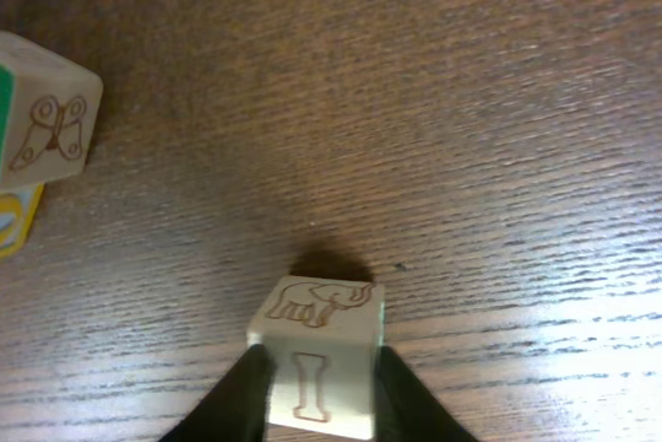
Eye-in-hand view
Looking down the gripper's axis, the fingertips are behind the green-bordered cube by 1.9 centimeters.
Compared with the fingertips, the green-bordered cube sits off to the side by 6.8 centimeters left.
In image space, the end effector points at the elephant-topped block @ (315, 325) after moving up.
